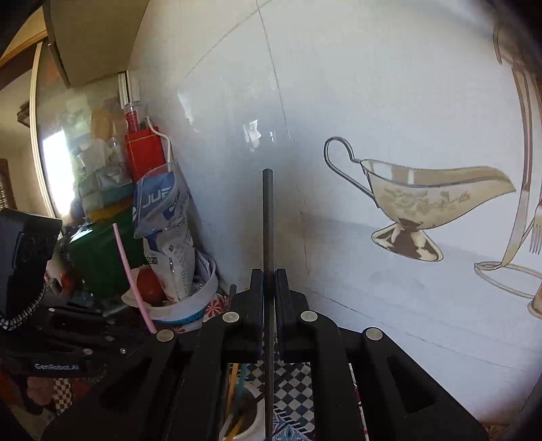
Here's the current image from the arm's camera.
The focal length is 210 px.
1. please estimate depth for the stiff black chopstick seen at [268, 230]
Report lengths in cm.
12.6 cm
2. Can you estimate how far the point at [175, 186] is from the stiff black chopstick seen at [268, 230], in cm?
27.5 cm
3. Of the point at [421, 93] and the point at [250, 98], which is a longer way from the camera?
The point at [250, 98]
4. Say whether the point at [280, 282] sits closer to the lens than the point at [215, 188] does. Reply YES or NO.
YES
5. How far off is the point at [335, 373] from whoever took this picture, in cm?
4.8 cm
